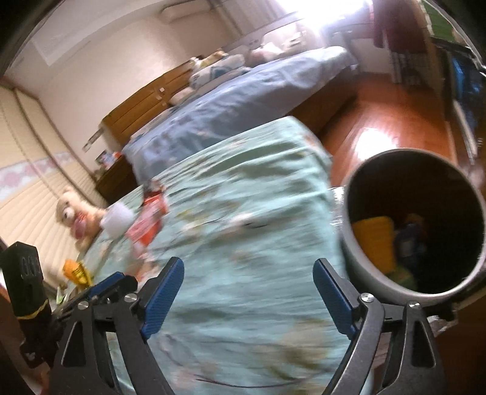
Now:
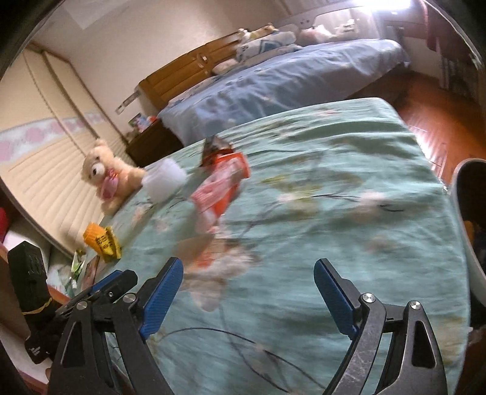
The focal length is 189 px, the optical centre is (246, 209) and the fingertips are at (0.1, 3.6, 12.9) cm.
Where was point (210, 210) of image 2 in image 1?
[139, 242]
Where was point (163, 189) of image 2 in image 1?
[117, 227]
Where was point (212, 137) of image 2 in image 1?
[148, 181]
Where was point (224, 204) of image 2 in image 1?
[150, 237]
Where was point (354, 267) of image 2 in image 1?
[220, 275]
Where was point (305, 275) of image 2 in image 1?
[189, 282]
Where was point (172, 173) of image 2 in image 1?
[122, 214]
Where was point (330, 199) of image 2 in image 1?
[212, 224]
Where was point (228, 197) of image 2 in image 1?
[153, 230]
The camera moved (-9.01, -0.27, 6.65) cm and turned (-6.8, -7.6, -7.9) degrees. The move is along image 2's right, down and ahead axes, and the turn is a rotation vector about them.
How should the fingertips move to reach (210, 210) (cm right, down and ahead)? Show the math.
In image 1: (139, 242)
Lens distortion: too large to triangulate
Estimated depth: about 20.2 cm
Right of the camera = (x - centre x) * depth / focal length = (210 - 246) * 20.2 / 189 = -3.8 cm
Down from the camera = (y - centre y) * depth / focal length = (210 - 209) * 20.2 / 189 = 0.1 cm
Offset = (right, down, depth) - fingertips = (-3.8, 0.1, 20.2) - (0.1, 3.6, 12.9) = (-3.9, -3.5, 7.3) cm
Between the fingers? no
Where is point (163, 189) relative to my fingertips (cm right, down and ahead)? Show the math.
In image 1: (117, 227)
Lens distortion: too large to triangulate
Estimated depth: about 31.0 cm
Right of the camera: about -14.8 cm
Down from the camera: about -3.5 cm
Offset = (right, down, depth) - fingertips = (-14.8, -3.5, 31.0) - (0.1, 3.6, 12.9) = (-14.9, -7.1, 18.1) cm
Between the fingers? no
